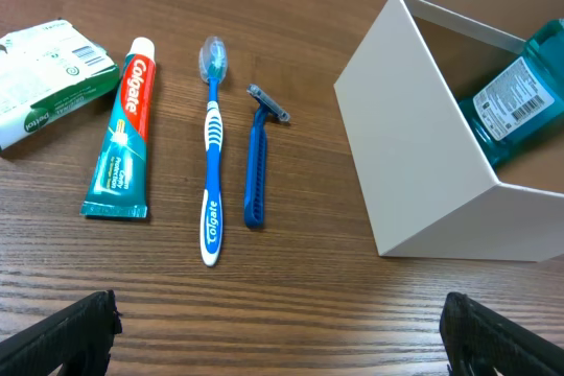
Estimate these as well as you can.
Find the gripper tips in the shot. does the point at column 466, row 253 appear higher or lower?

Higher.

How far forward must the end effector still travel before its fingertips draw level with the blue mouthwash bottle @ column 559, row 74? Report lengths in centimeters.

22.1 cm.

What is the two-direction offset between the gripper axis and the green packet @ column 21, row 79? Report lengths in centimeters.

14.5 cm left, 4.4 cm up.

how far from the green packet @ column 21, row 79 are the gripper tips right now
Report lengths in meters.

0.196 m.

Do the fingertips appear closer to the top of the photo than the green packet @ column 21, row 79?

No.

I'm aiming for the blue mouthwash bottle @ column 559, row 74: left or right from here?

Right.

